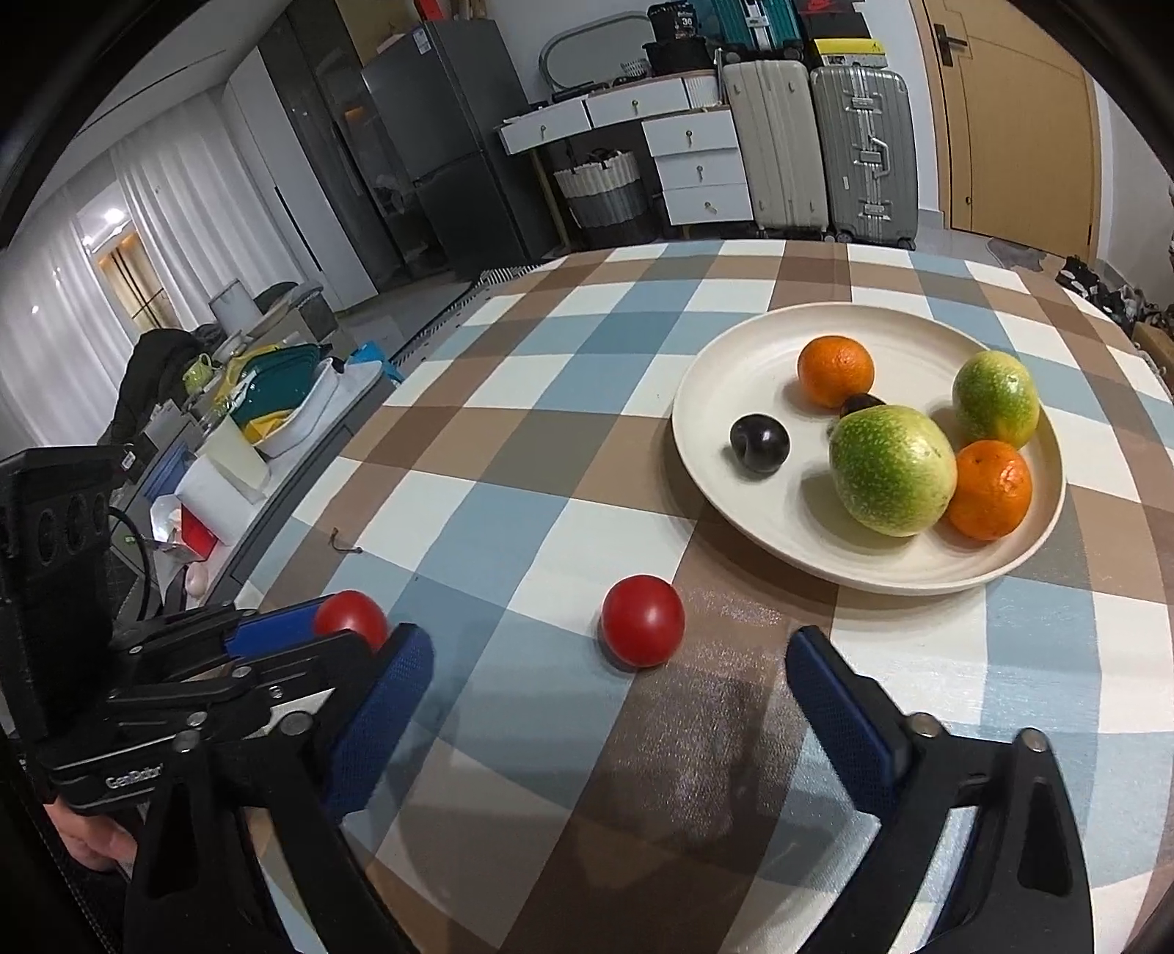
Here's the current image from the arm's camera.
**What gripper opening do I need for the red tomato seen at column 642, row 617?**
~2.8 centimeters

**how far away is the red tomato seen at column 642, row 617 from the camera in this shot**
~14.5 centimeters

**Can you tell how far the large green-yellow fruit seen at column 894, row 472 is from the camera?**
~12.9 centimeters

